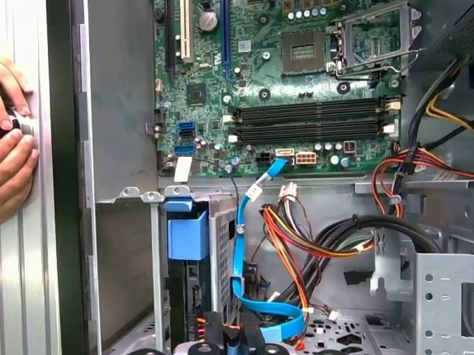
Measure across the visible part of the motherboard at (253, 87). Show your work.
Physical span ≈ 24.5 cm
Edges: (155, 87), (402, 87)
Span in the image = 402 − 155 = 247 px
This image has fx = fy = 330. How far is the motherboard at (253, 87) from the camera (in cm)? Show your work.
Distance from the camera = focal length × physical span ÷ span in the image = 330 × 24.5 ÷ 247 = 32.7 cm
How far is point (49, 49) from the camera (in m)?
0.21
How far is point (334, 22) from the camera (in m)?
0.31
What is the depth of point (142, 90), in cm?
34.2
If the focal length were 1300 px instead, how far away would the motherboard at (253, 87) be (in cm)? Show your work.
Distance from the camera = focal length × physical span ÷ span in the image = 1300 × 24.5 ÷ 247 = 128.9 cm
